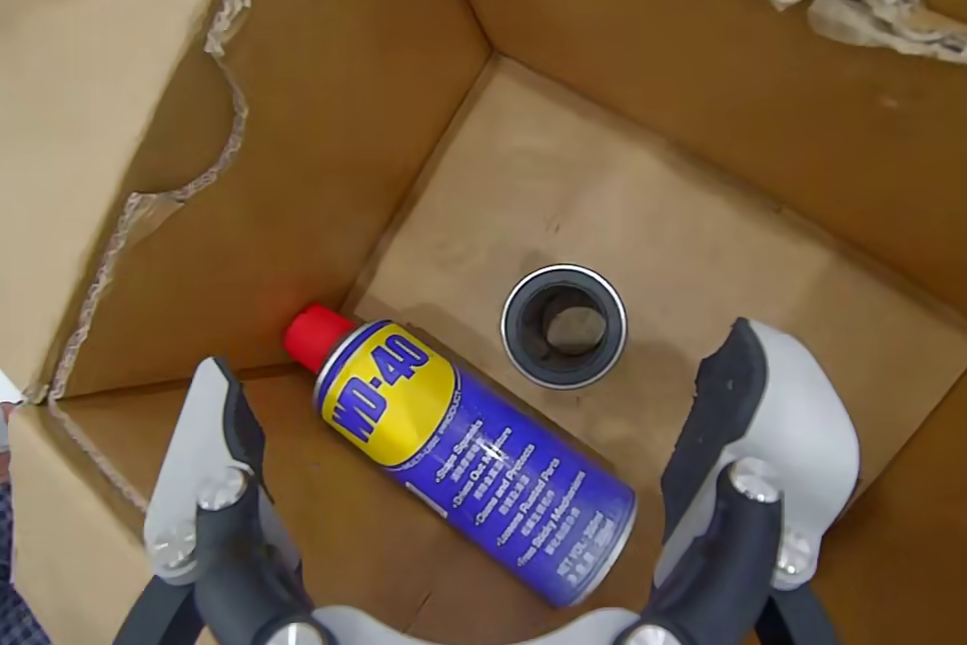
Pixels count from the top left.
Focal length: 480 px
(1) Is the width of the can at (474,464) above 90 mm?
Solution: no
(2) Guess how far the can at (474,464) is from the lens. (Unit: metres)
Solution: 0.211 m
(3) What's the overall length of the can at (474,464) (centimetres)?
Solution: 15.7 cm
